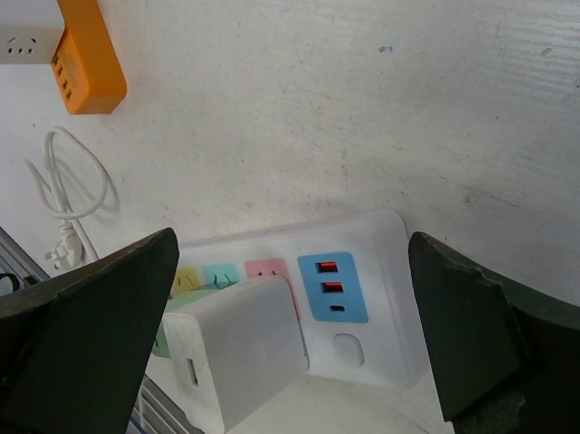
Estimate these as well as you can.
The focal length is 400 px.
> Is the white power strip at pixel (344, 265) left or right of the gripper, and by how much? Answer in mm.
right by 22 millimeters
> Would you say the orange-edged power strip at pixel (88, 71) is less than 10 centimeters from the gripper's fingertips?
no
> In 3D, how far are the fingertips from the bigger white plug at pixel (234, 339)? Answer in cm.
~5.9 centimeters
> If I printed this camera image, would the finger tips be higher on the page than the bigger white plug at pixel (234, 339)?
yes
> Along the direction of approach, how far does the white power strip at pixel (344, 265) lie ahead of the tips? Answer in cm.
~0.8 centimeters
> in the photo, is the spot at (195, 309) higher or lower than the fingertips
lower
